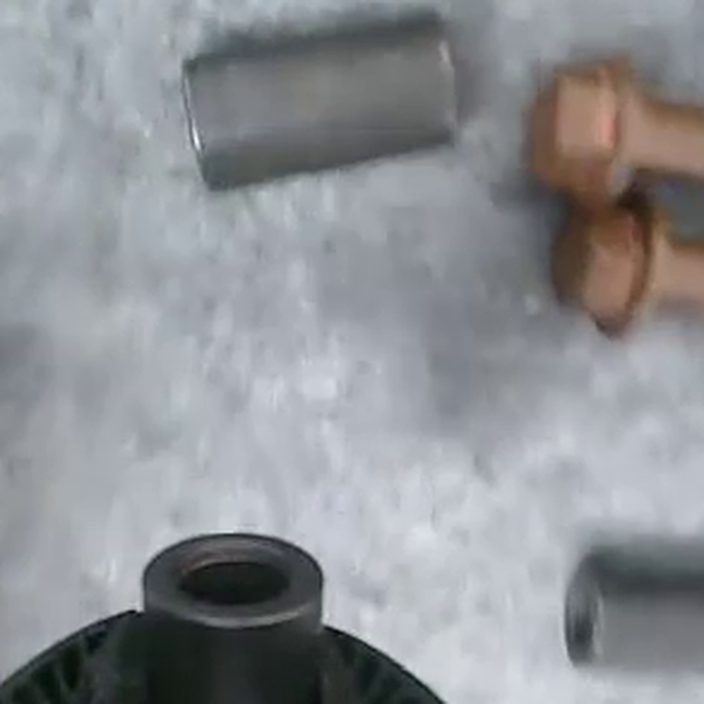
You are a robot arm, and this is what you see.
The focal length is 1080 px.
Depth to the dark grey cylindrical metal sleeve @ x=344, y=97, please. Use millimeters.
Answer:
I'd say 138 mm.
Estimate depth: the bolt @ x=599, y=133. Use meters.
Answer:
0.139 m.
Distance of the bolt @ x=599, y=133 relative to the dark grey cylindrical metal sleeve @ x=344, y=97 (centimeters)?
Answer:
Somewhere around 3.3 cm.
